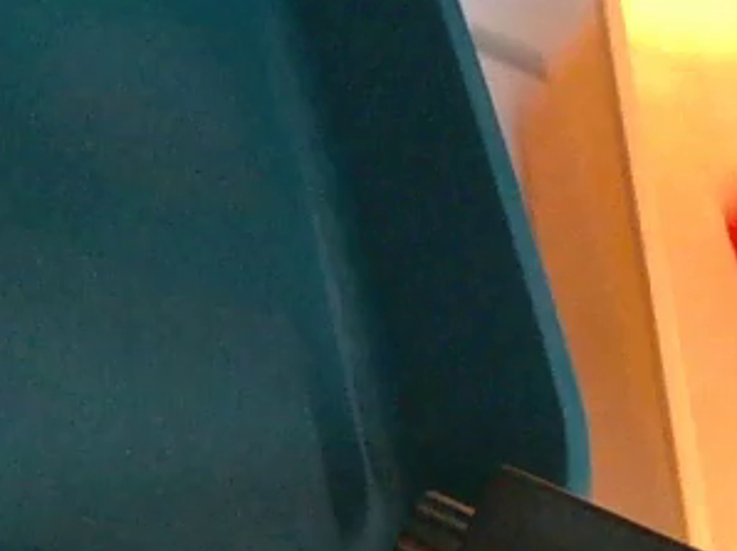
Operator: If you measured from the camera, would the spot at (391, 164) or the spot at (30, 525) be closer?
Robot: I'd say the spot at (30, 525).
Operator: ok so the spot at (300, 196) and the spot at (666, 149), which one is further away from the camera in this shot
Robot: The spot at (666, 149) is more distant.
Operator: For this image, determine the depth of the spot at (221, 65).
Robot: It's about 27 centimeters away.
